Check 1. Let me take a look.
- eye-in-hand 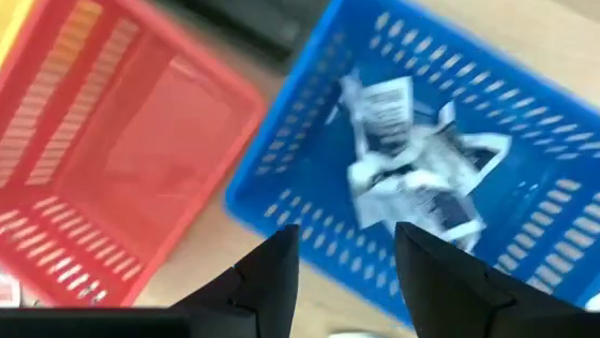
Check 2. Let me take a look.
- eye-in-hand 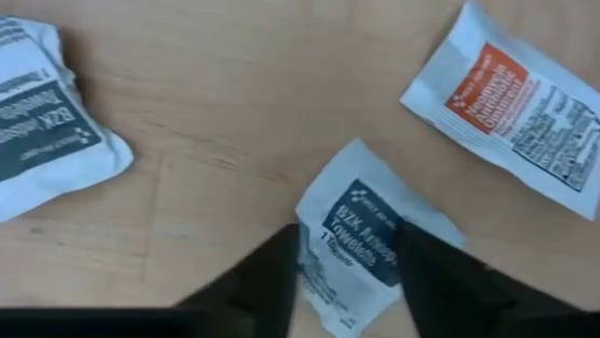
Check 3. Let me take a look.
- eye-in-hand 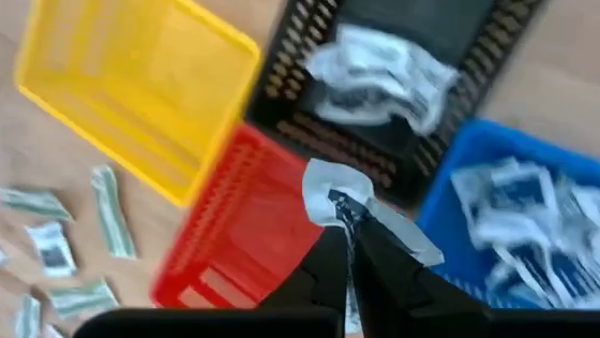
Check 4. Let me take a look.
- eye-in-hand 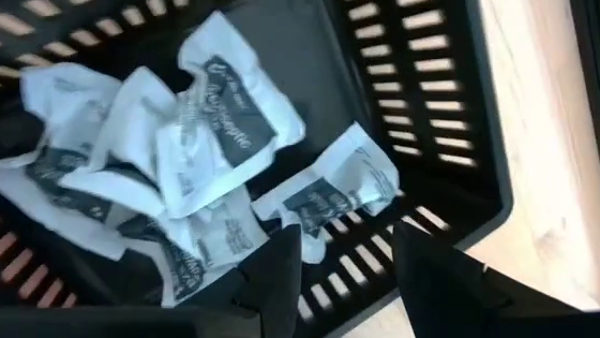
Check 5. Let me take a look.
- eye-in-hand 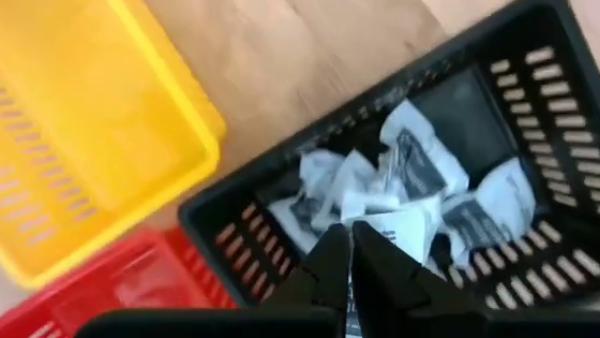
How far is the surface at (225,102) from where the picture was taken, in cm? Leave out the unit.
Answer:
17.3
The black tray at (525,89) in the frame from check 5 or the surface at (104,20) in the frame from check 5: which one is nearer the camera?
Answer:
black tray at (525,89) in the frame from check 5
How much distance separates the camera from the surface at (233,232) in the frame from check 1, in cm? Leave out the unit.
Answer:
21.8
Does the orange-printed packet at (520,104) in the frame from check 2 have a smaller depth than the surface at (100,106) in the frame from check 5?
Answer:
yes
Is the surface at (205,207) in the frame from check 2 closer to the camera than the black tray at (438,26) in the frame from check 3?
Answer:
yes
